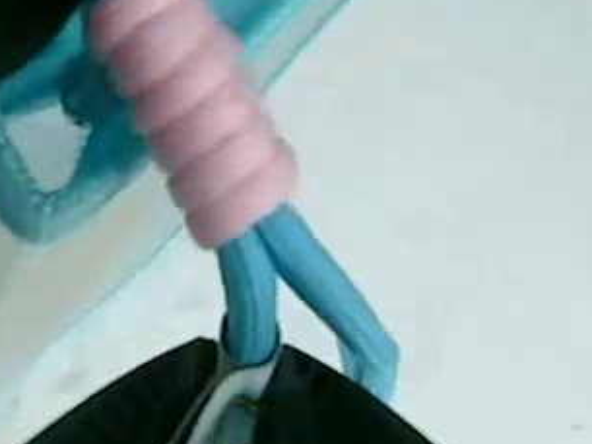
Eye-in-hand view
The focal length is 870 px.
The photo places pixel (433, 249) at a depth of 37.0 centimeters.
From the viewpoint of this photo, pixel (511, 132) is 41.0 centimeters away.
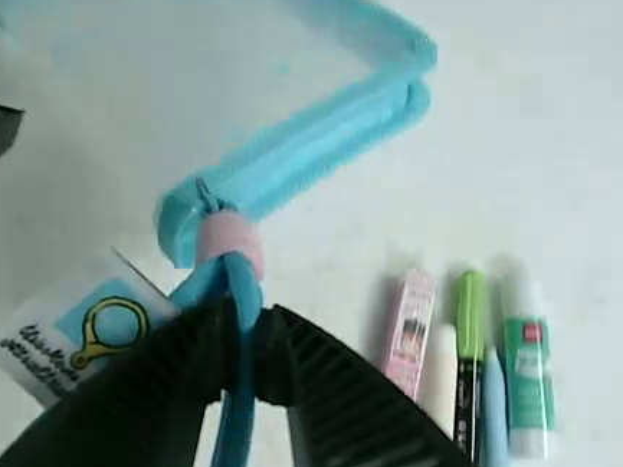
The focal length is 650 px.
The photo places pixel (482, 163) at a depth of 34.2 centimeters.
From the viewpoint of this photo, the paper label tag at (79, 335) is 12.6 centimeters away.
